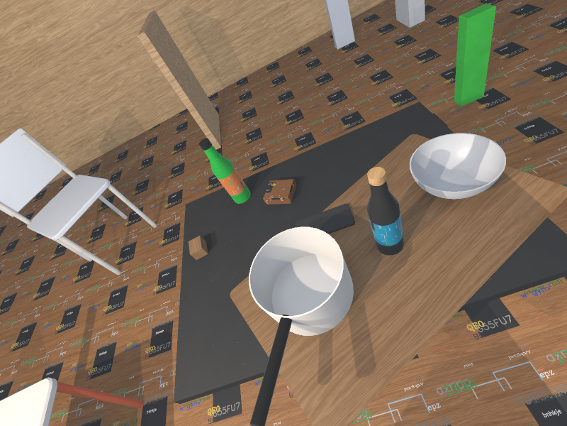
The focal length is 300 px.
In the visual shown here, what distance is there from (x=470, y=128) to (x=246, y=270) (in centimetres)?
151.3

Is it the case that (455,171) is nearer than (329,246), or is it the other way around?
(329,246)

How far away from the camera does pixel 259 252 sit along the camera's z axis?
656 mm

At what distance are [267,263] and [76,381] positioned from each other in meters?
1.533

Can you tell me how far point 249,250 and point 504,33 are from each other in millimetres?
2376

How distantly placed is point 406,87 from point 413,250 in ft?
5.793

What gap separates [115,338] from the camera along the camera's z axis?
63.83 inches

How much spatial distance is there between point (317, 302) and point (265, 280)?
127 millimetres

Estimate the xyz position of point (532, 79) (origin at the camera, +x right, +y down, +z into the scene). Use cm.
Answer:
(139.3, -74.3, 167.0)

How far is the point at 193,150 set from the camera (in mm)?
2582

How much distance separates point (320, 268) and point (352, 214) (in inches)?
6.78

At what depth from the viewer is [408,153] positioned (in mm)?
830

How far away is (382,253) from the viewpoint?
672mm

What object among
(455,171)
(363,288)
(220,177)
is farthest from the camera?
(220,177)

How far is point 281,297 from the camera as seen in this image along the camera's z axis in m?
0.694

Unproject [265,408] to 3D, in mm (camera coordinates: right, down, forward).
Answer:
(-27, 288, 441)

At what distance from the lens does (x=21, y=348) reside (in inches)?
72.64

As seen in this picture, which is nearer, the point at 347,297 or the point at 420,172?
the point at 347,297

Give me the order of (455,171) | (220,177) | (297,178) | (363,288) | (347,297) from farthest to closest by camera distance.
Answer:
(297,178), (220,177), (455,171), (363,288), (347,297)

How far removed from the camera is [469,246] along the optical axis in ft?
2.015

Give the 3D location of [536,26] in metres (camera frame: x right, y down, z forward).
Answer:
(1.643, -1.206, 1.937)

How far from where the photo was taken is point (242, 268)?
2.613 ft
